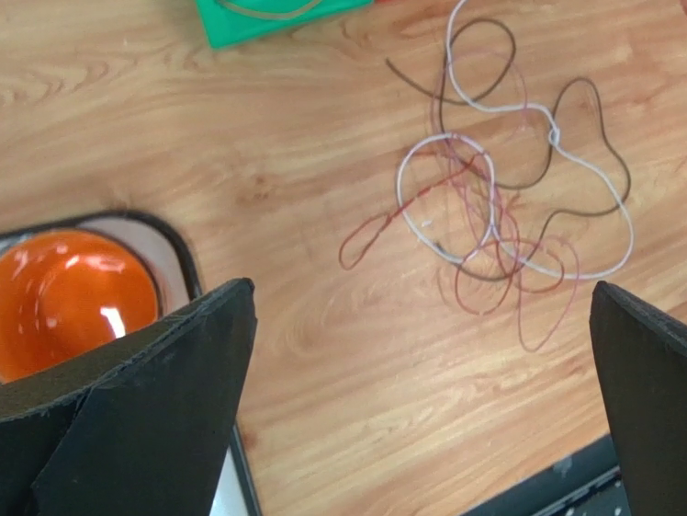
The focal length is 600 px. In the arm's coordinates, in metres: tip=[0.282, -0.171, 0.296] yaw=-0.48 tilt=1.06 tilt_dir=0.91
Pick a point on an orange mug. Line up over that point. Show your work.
Orange mug: at (63, 296)
Where the gripper would land: (301, 308)
Offset right in the picture ≈ -0.147 m
Offset up in the picture ≈ 0.005 m
Picture right, in the arm's axes = (cos(yaw), sin(yaw)) = (cos(-0.48), sin(-0.48)) = (0.887, -0.462)
Picture up, in the arm's axes = (-sin(yaw), cos(yaw)) = (0.462, 0.887)
Move = offset right * picture right + offset up * picture up = -0.147 * (0.887, -0.462) + 0.005 * (0.462, 0.887) = (-0.128, 0.072) m
Goal = tip + move = (0.282, -0.171) + (-0.128, 0.072) = (0.154, -0.099) m
Distance to move = sqrt((-0.128)^2 + 0.072^2) = 0.147 m
Lined up before moving (within 0.02 m)? 0.147 >= 0.02, so no
